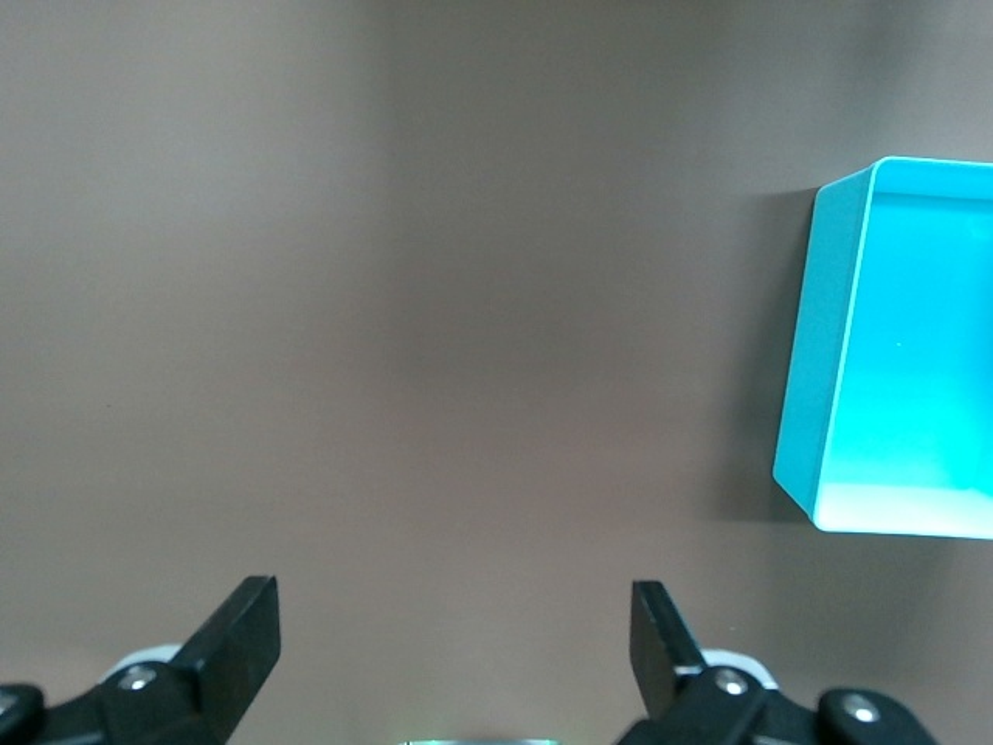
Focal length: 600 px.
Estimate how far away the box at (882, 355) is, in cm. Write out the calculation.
True span ~ 33.2 cm
Opposite edges: (882, 160), (882, 533)
Apparent span = 533 - 160 = 373 px
Depth = focal length * true span / apparent span = 600 * 33.2 / 373 = 53.4 cm
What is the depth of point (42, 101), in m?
0.545
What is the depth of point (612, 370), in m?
0.606
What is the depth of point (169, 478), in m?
0.617
